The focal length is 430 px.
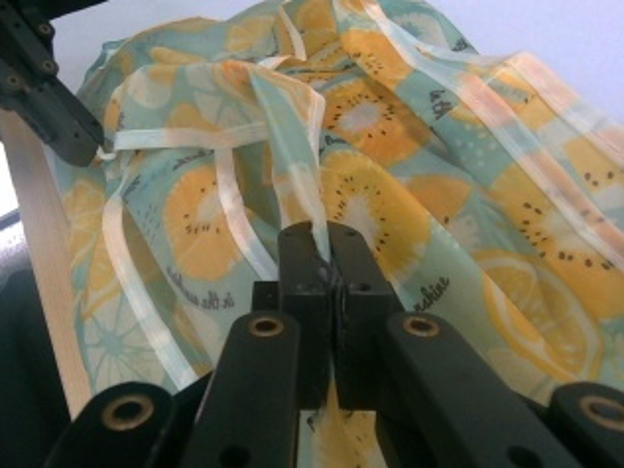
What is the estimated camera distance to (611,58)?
10.68 inches

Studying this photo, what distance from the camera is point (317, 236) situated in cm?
10.7

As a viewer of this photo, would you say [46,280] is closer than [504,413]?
No

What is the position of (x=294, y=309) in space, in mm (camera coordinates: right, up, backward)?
(-3, -14, -80)

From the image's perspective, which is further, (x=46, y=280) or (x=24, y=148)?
(x=24, y=148)

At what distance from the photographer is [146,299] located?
0.530ft

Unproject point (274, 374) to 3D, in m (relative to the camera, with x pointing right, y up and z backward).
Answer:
(-0.005, -0.020, -0.060)

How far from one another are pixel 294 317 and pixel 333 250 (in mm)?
23

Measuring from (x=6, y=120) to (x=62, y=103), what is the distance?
0.135 meters

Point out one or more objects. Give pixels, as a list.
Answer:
- fabric (477, 146)

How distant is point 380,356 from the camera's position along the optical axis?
7.6cm

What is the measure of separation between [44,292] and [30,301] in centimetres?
11.1

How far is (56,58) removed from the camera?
1.043 ft

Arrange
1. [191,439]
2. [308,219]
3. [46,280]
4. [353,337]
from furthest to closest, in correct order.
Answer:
[46,280] > [308,219] > [353,337] > [191,439]

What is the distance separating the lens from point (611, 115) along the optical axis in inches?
9.65

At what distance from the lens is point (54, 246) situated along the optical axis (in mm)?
242

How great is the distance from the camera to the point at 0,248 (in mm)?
1026

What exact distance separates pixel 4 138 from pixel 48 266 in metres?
0.124
